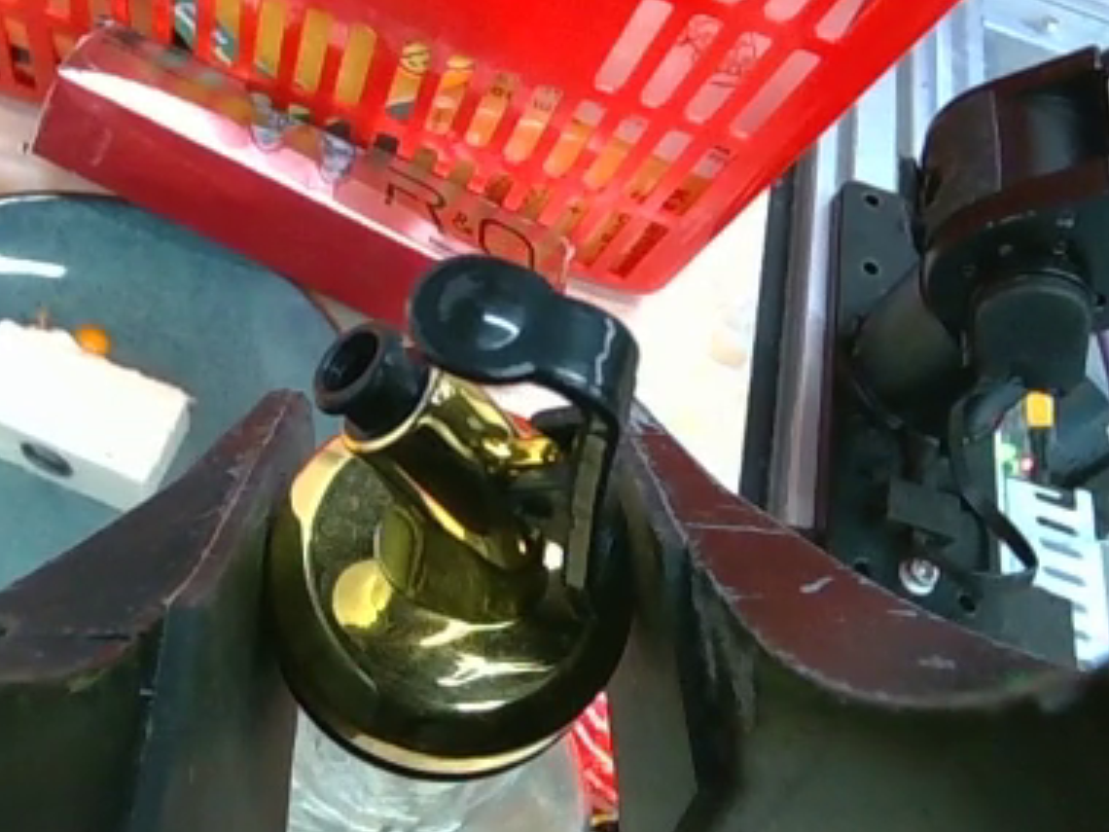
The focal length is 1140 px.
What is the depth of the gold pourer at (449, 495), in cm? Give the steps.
Physical size ≈ 5.1 cm
Edge pixels: (443, 775), (455, 262)
Apparent size = √((455 − 443)² + (775 − 262)²) = 513 px
Depth = focal length × physical size ÷ apparent size = 1140 × 5.1 ÷ 513 = 11.3 cm
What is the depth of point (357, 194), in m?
0.380
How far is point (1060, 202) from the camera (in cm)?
33.1
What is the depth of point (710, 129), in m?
0.361
